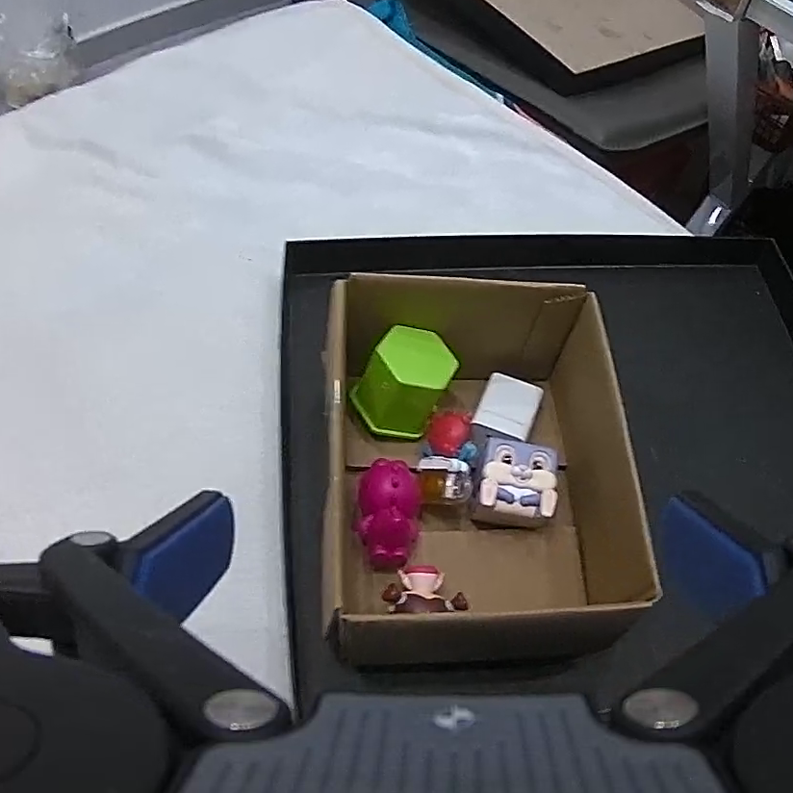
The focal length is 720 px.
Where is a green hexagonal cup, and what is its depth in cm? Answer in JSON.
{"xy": [407, 381], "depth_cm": 42.4}
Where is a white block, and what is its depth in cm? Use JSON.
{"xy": [508, 407], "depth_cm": 46.7}
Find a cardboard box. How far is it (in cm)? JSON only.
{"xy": [614, 458], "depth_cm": 39.2}
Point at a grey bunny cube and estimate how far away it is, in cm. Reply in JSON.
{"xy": [520, 482], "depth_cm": 41.5}
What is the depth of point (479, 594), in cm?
40.4
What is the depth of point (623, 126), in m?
0.80
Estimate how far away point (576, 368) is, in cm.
45.6
